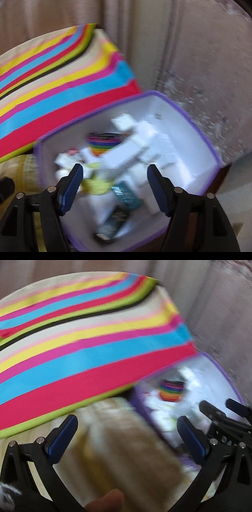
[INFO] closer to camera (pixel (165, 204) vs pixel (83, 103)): pixel (165, 204)
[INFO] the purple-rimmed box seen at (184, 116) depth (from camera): 0.251 m
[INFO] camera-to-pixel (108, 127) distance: 0.294 m
